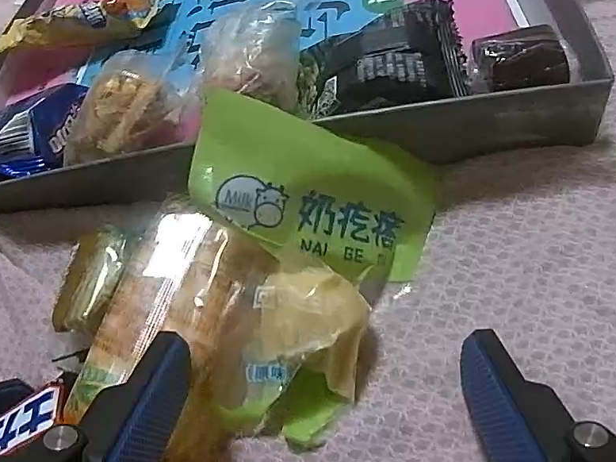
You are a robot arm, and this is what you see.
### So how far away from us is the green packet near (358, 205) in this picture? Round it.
about 0.14 m

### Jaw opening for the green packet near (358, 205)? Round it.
about 0.03 m

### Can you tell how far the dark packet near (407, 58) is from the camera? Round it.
about 0.14 m

